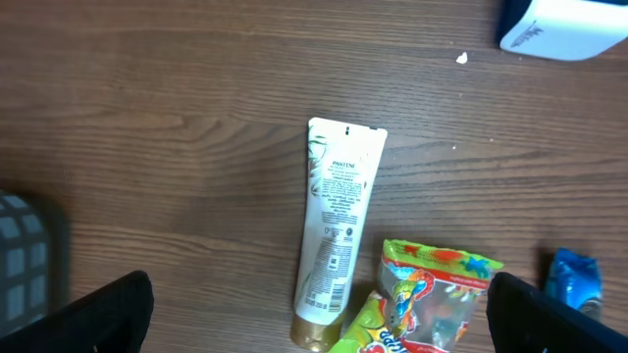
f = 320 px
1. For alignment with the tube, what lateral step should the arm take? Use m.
right by 0.030
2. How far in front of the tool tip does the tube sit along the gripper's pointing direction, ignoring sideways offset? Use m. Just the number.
0.220
